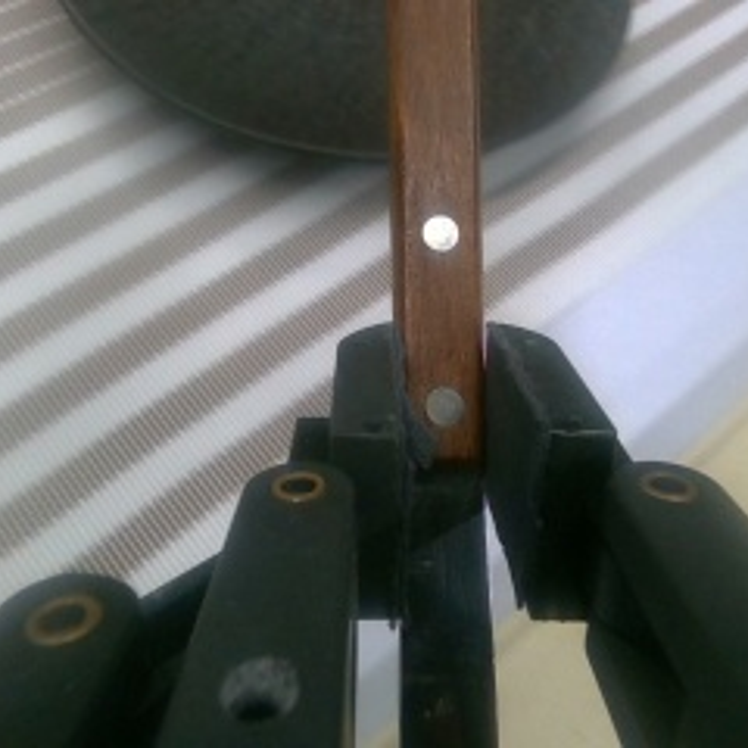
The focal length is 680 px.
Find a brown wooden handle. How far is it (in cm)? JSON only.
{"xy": [422, 179], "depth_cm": 9.9}
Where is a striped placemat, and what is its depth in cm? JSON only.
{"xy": [45, 285], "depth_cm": 19.3}
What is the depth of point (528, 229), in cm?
22.6
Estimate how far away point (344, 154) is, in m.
0.199
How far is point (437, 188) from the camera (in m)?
0.099
